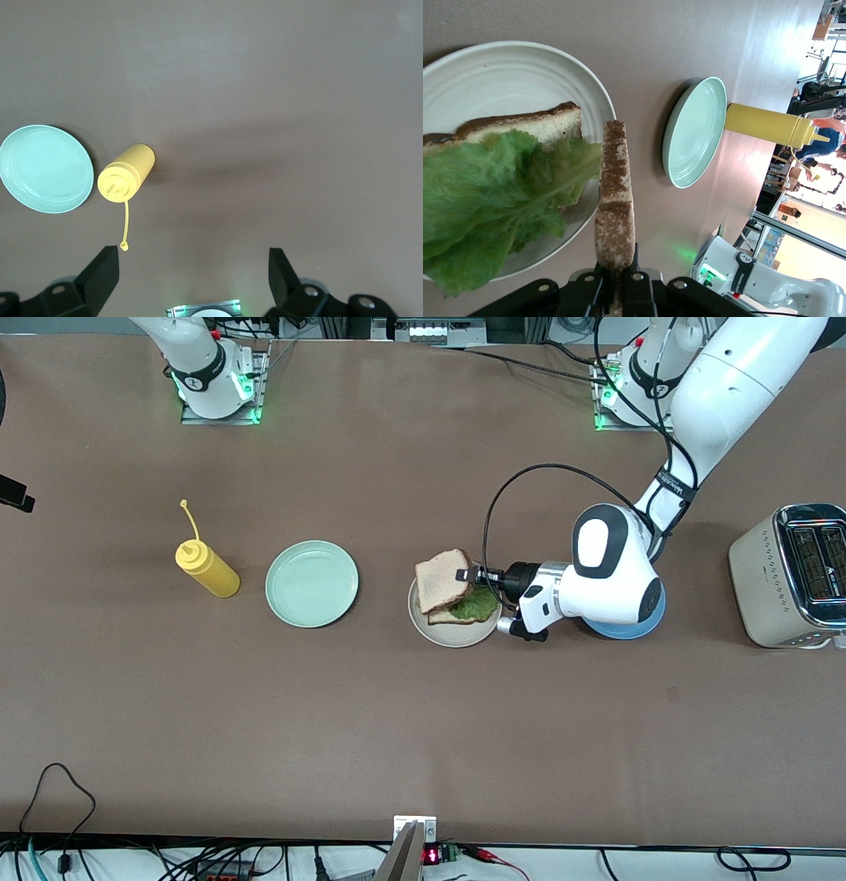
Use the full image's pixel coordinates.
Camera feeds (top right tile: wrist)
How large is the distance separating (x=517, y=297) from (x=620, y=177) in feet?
0.26

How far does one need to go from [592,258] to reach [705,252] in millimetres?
554

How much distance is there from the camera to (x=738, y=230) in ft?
4.03

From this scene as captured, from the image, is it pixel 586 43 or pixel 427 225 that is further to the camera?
pixel 586 43

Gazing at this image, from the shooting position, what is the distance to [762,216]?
4.616 feet

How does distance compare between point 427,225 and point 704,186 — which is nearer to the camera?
point 427,225

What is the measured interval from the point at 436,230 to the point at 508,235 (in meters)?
0.05

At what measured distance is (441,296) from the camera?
21.3cm

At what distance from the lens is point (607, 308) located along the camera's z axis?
0.414ft

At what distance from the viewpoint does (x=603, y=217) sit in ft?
0.43

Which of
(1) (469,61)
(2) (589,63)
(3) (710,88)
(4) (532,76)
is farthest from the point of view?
(3) (710,88)

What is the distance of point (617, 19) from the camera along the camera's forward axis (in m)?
0.26

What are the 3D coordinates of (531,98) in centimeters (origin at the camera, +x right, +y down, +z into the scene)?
(-8.7, -5.2, 21.2)

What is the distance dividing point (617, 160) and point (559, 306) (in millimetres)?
93

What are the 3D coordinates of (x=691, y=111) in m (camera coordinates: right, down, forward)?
(0.095, -0.086, 0.440)

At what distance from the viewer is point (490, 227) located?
0.20m

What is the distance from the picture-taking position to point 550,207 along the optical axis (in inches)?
9.25
